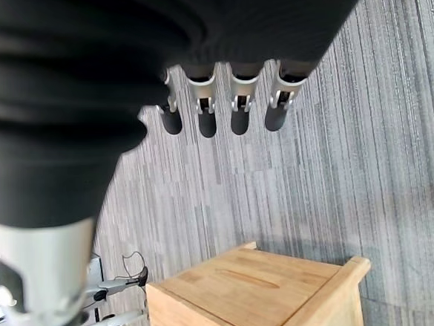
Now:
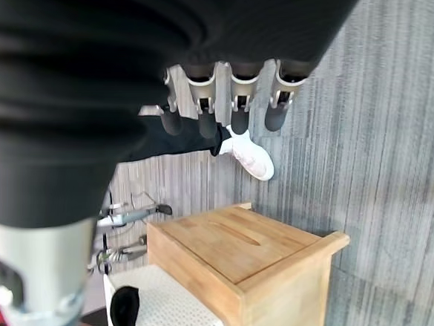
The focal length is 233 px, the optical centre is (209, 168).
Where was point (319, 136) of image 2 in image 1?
[311, 161]
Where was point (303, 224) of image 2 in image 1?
[317, 255]
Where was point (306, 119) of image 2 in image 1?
[294, 146]
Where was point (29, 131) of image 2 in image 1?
on the gripper
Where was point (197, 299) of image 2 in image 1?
out of view
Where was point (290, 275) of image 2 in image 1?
[322, 317]
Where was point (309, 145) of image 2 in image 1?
[303, 171]
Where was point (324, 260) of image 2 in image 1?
[352, 291]
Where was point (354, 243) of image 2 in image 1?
[376, 265]
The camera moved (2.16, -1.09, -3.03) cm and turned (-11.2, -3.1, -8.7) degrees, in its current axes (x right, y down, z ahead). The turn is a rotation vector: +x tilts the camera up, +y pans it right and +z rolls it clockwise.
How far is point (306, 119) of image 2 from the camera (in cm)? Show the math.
In image 1: (294, 146)
Lens distortion: small
With the camera's turn undone = (294, 146) rotated by (11.2, 3.1, 8.7) degrees = (318, 113)
Shift in x = 318 - 306 = 12 px
Pixels from centre = 318 - 209 = 109 px
Depth = (focal length * move right - pixels from centre * move ahead) / shift = (233 * 2.16 - 109 * (-3.03)) / 12 = (503.28 - (-330.27)) / 12 = 833.55 / 12 = 69.5 cm
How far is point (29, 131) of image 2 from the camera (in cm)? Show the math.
In image 1: it moves with the camera, so can't triangulate
Depth ≈ 5.2 cm
